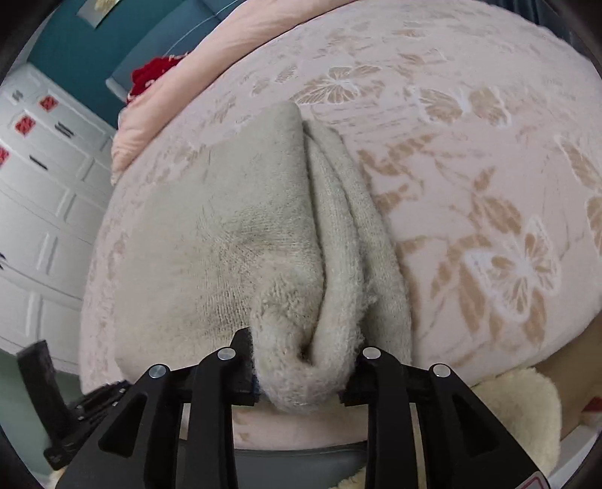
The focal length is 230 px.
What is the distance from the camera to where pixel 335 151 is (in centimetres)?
15.7

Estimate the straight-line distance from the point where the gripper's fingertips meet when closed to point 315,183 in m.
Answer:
0.078

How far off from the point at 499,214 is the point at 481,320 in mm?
71

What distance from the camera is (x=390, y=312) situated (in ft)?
0.357

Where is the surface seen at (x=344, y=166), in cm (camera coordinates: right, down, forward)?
(2.9, -5.9, 15.0)

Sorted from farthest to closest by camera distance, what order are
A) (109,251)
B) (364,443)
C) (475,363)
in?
1. (109,251)
2. (364,443)
3. (475,363)

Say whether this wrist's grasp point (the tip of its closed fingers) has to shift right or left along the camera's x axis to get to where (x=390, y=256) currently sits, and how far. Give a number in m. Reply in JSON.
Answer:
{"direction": "right", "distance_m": 0.047}

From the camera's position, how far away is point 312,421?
0.442 ft

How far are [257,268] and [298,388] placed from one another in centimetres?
6.2

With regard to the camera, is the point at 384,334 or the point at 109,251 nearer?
the point at 384,334

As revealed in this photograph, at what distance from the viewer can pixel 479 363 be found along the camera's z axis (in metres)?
0.097

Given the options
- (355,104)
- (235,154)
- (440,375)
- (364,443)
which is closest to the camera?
(440,375)

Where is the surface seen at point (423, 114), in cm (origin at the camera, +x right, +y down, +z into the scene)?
(11.6, -13.3, 17.4)

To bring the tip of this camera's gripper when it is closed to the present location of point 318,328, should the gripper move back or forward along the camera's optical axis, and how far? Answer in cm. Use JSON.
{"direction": "back", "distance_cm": 4.0}

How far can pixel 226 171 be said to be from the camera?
6.50 inches

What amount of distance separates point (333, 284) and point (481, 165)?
14.9 centimetres

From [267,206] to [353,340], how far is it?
8.1 cm

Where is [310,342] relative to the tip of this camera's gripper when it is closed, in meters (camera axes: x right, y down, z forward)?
(0.002, -0.001, -0.043)

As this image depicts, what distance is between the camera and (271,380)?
0.235ft

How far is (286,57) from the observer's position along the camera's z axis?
1.422ft

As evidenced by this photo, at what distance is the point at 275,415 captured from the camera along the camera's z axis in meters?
0.146

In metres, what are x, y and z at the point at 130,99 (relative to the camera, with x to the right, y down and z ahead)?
(-1.044, -0.934, 0.888)

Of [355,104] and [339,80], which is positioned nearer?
[355,104]

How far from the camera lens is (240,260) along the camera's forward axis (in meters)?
0.121

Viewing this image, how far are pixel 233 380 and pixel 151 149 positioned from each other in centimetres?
98.9

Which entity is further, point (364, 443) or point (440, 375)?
point (364, 443)
